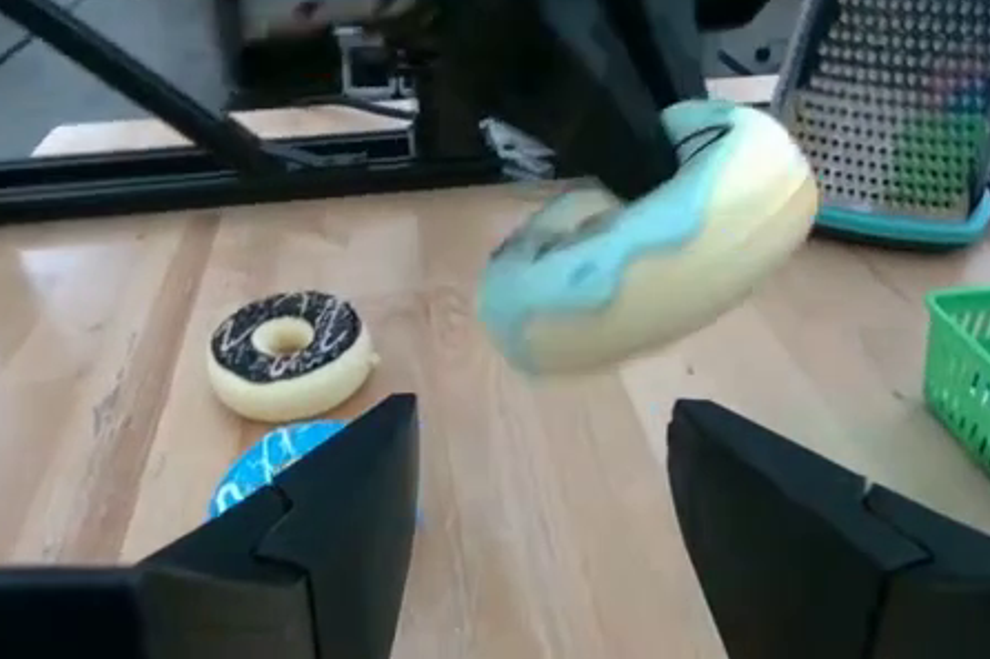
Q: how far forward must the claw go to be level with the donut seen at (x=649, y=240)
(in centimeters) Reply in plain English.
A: The forward offset of the donut seen at (x=649, y=240) from the gripper's fingertips along the gripper's axis is 5.3 centimeters.
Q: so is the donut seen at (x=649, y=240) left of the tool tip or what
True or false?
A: false
